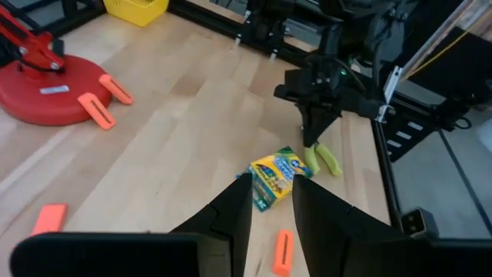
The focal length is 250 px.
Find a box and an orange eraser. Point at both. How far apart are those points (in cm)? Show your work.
Box: pixel (274, 169), depth ≈ 41.2 cm
Orange eraser: pixel (50, 218), depth ≈ 27.8 cm
Offset in the image plane ≈ 26.9 cm
Depth offset = 41.2 − 27.8 = 13.4 cm
Straight-line distance = √(offset in the image plane² + depth offset²) = √(26.9² + 13.4²) = 30.1 cm
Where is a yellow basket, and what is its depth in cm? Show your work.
Pixel: (139, 11)
Edge pixels: (109, 13), (162, 13)
Size in pixels = 162 − 109 = 53 px
Real size ≈ 12.4 cm
Distance from the camera = focal length × real size ÷ size in pixels = 250 × 12.4 ÷ 53 = 58.5 cm
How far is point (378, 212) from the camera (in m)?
0.46
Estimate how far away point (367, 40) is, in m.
0.34
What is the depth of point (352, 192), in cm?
46.9
